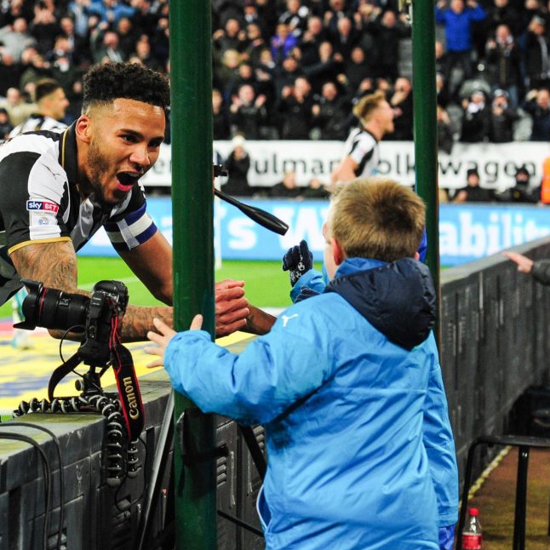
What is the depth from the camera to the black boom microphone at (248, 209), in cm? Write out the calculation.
Edge pixels: (212, 170), (285, 235)
Real span across the view ≈ 27.3 cm
Apparent span = √((285 − 212)² + (235 − 170)²) = 98 px
Focal length ≈ 1440 px
Distance from the camera = focal length × real span / apparent span = 1440 × 27.3 / 98 = 401.1 cm
